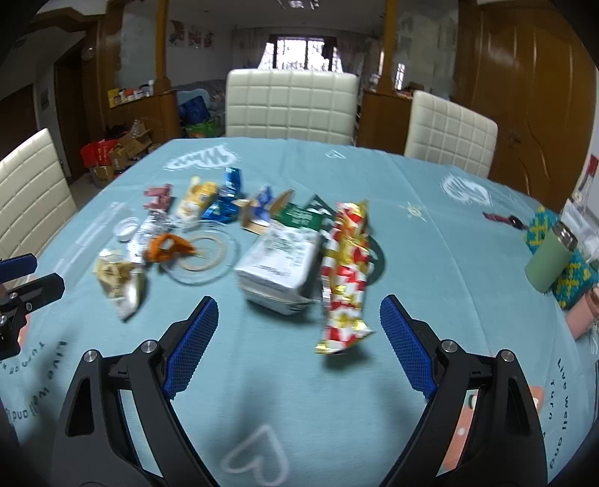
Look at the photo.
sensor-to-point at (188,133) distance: 217 centimetres
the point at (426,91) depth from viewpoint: 167 centimetres
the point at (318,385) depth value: 15 centimetres
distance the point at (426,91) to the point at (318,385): 252 centimetres
